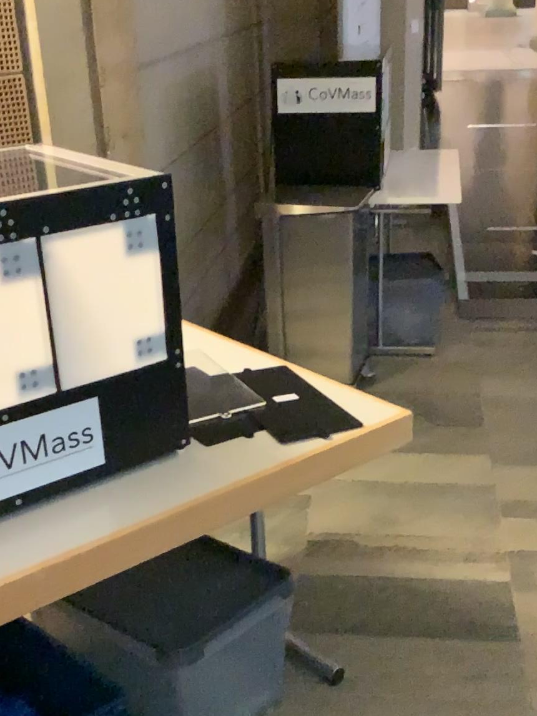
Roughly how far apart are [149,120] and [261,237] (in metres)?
0.77

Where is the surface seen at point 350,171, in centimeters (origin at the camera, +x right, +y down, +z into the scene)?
(36, -80, 440)

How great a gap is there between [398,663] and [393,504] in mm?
789

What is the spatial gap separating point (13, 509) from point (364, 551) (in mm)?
1431

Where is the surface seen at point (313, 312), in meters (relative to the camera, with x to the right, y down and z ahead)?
(0.18, -0.18, 3.93)

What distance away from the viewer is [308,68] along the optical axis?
429 cm

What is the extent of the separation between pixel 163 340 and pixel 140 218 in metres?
0.24

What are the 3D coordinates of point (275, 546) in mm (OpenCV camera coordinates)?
(22, 562, 2941)

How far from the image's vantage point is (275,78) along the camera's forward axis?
13.9ft

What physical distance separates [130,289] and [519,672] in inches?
53.8

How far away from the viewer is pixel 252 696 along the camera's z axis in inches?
88.0

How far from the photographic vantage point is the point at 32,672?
2.15 m

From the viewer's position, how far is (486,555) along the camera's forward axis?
9.34ft

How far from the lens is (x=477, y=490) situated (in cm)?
321

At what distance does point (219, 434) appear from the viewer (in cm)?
194

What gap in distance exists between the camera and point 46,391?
1.67 metres

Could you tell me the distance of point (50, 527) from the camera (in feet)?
5.41
